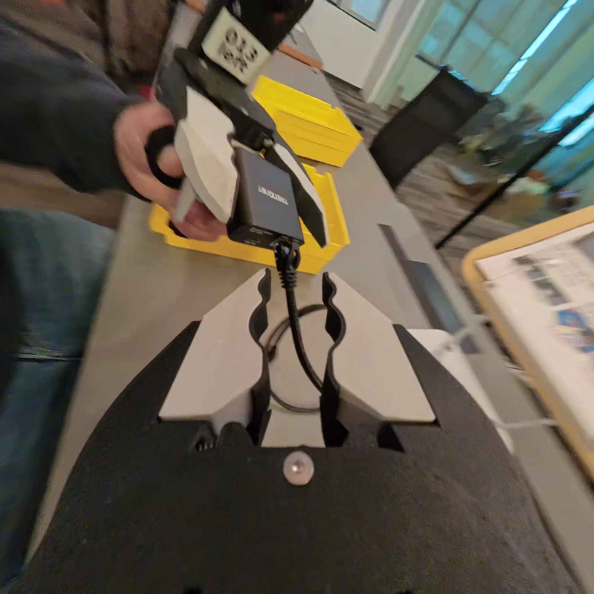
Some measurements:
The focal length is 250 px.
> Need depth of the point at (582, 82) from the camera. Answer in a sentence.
The point at (582, 82) lies at roughly 13.9 feet from the camera.
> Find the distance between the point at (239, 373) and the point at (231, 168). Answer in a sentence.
The 3D distance between the point at (239, 373) and the point at (231, 168) comes to 0.3 feet.
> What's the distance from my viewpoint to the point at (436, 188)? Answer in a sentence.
Along the camera's viewing axis, the point at (436, 188) is 10.5 feet out.
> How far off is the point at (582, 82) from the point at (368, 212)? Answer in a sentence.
The point at (582, 82) lies at a distance from the point at (368, 212) of about 22.2 feet.
